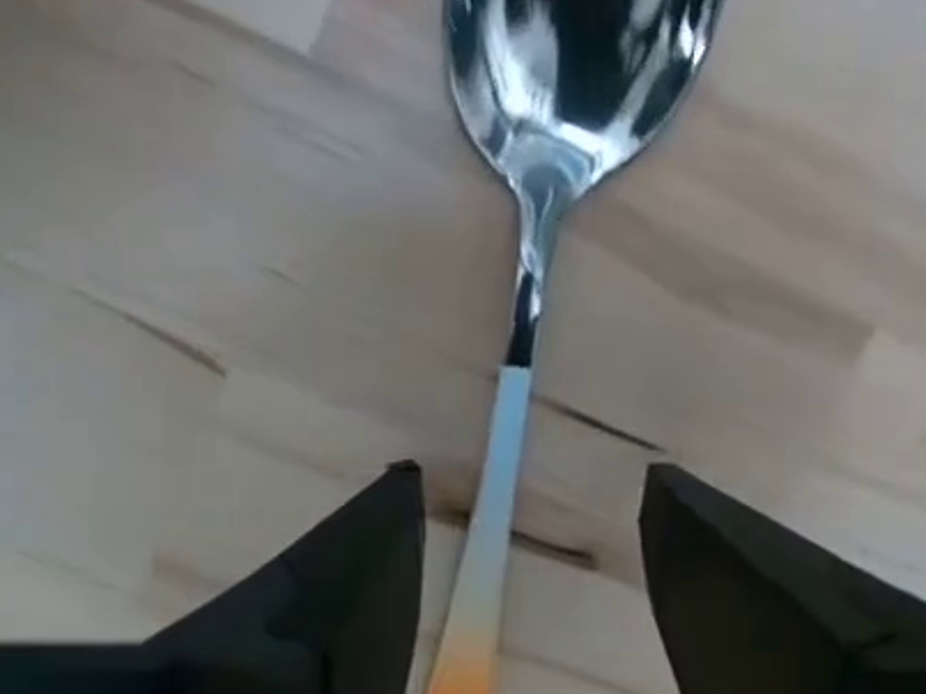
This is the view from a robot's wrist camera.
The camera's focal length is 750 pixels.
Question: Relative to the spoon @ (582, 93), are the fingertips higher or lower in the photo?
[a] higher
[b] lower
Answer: b

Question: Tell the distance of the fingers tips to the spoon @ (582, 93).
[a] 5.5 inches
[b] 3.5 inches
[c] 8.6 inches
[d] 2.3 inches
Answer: d

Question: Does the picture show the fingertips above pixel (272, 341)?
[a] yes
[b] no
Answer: b

